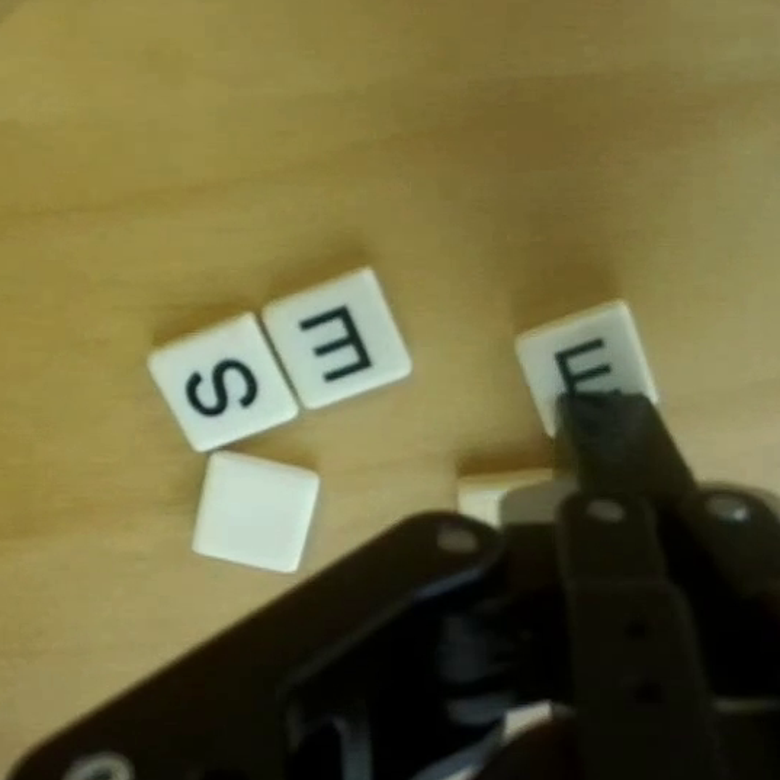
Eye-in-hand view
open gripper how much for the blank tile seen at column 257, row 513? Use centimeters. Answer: Roughly 2 cm.
